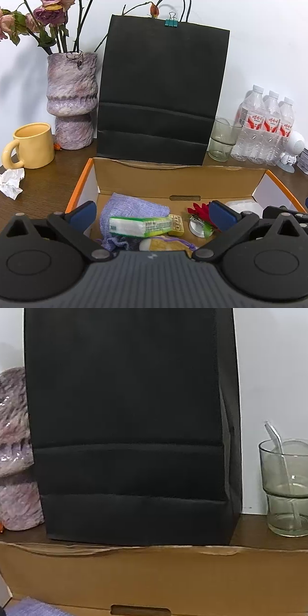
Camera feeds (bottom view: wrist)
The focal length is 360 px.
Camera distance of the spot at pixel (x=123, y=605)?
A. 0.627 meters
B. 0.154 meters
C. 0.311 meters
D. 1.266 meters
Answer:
C.
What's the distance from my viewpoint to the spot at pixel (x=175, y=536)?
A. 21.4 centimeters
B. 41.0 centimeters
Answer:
B.
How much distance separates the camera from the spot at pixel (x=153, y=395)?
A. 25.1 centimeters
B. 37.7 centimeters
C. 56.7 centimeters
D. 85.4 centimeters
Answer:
B.
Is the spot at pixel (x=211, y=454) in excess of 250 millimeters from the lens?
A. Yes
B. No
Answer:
A.
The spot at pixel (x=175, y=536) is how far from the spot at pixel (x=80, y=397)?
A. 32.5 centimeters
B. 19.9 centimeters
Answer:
B.
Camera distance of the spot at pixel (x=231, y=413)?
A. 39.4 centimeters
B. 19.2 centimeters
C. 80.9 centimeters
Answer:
A.
